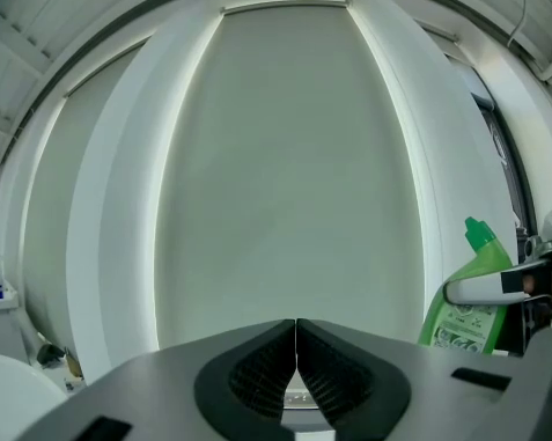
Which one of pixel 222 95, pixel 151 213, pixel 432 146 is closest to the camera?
pixel 432 146

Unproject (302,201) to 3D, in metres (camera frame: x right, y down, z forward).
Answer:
(0.071, -0.051, 0.467)

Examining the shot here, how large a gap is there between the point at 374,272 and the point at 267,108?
61.0cm

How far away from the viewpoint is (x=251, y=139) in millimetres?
528

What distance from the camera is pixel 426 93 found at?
350 mm

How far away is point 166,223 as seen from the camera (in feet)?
1.71

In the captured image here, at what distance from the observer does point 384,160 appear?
456mm

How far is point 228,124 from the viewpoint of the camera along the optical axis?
21.84 inches

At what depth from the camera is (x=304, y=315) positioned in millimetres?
409

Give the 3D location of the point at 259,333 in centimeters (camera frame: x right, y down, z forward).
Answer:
(-0.9, 5.7, 7.8)

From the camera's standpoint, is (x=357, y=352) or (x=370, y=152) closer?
(x=357, y=352)

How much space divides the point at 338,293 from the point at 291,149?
0.43 m

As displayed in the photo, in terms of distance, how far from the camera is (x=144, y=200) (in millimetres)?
486

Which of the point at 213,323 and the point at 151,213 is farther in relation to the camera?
the point at 151,213

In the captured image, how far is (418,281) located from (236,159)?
645 millimetres

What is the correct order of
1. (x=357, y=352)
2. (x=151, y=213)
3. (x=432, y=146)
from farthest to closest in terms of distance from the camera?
(x=151, y=213) > (x=432, y=146) > (x=357, y=352)

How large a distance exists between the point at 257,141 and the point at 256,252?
1.101 ft

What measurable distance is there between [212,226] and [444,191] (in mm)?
646

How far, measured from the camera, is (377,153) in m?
0.46

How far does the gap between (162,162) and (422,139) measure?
847mm

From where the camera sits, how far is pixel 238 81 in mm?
597

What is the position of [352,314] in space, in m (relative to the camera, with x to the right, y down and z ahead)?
(0.197, 0.246, 0.391)

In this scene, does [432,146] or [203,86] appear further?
[203,86]
